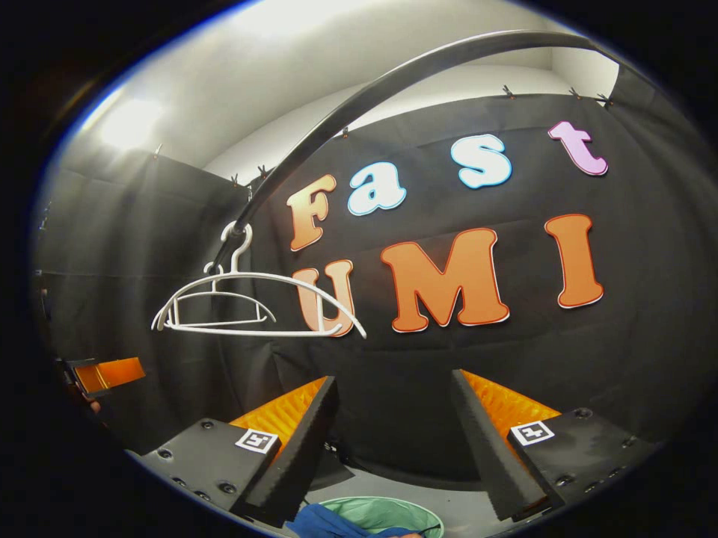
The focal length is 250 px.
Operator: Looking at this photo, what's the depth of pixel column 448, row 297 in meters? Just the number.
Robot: 0.675
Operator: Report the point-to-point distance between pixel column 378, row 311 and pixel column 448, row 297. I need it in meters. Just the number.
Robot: 0.246
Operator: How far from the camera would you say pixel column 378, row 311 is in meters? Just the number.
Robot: 0.800
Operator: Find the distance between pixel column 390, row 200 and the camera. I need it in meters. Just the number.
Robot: 0.813
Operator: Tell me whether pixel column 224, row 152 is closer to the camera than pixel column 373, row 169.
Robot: no
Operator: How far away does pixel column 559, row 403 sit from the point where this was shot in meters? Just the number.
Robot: 0.420
